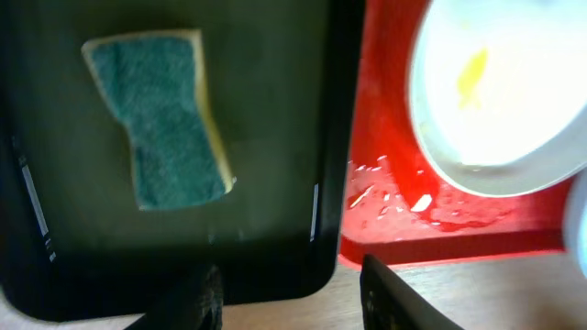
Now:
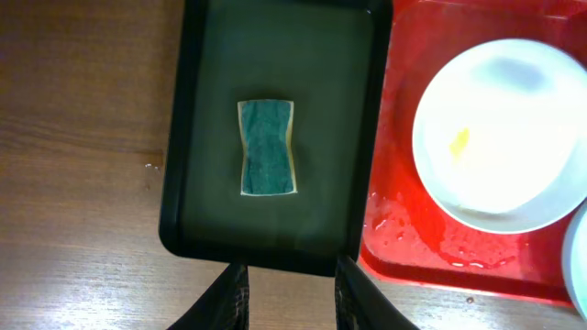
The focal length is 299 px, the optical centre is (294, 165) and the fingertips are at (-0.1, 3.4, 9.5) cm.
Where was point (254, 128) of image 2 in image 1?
[130, 99]
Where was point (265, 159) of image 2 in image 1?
[165, 152]
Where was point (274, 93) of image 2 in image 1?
[156, 17]
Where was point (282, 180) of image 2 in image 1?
[205, 179]
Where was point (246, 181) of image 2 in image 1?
[142, 188]
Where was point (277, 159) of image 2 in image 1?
[187, 147]
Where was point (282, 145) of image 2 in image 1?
[193, 118]
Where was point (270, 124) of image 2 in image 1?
[158, 87]
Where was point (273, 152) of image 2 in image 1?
[178, 137]
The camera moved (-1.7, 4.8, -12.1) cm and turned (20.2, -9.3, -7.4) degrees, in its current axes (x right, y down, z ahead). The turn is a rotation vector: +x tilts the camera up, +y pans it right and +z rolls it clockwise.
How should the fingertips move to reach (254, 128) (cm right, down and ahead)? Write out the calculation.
In image 1: (130, 99)
Lens distortion: small
Corrected for the turn = (130, 99) rotated by (-20.2, 9.3, 7.4) degrees = (194, 191)
Disparity in y = 191 - 128 = 63 px
Pixels from centre = 191 - 165 = 26 px
Depth = (focal length × move down - pixels from centre × move ahead) / disparity = (299 × 4.8 - 26 × (-12.1)) / 63 = (1435.2 - (-314.6)) / 63 = 1749.8 / 63 = 27.8 cm
Right of the camera = (x - centre x) × depth / focal length = (254 - 294) × 27.8 / 299 = -3.7 cm
Down from the camera = (y - centre y) × depth / focal length = (128 - 165) × 27.8 / 299 = -3.4 cm
From the fingertips = (right, down, depth) - fingertips = (-3.7, -3.4, 27.8) - (-0.1, 3.4, 9.5) = (-3.6, -6.8, 18.3) cm
Would the fingertips close on that exact spot? no
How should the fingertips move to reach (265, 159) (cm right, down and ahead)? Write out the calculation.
In image 1: (165, 152)
Lens distortion: small
Corrected for the turn = (165, 152) rotated by (-20.2, 9.3, 7.4) degrees = (212, 245)
Disparity in y = 245 - 159 = 86 px
Pixels from centre = 245 - 165 = 80 px
Depth = (focal length × move down - pixels from centre × move ahead) / disparity = (299 × 4.8 - 80 × (-12.1)) / 86 = (1435.2 - (-968)) / 86 = 2403.2 / 86 = 27.9 cm
Right of the camera = (x - centre x) × depth / focal length = (265 - 294) × 27.9 / 299 = -2.7 cm
Down from the camera = (y - centre y) × depth / focal length = (159 - 165) × 27.9 / 299 = -0.6 cm
From the fingertips = (right, down, depth) - fingertips = (-2.7, -0.6, 27.9) - (-0.1, 3.4, 9.5) = (-2.6, -4.0, 18.4) cm
Would the fingertips close on that exact spot? no
